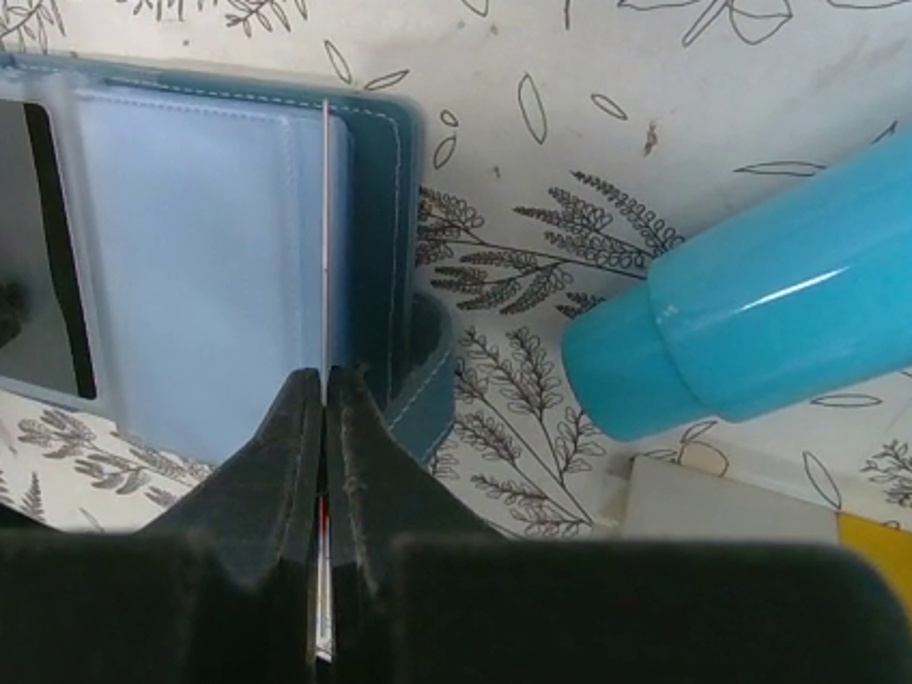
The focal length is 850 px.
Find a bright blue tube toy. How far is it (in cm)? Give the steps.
Pixel: (807, 291)
Opposite edges: (778, 196), (869, 377)
Size in pixels = √((869 - 778)² + (377 - 196)²) = 203 px
Actual size ≈ 3.0 cm
Depth = focal length · actual size / size in pixels = 850 · 3.0 / 203 = 12.6 cm
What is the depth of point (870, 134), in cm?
13.4
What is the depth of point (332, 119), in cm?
16.4
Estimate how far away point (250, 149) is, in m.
0.171
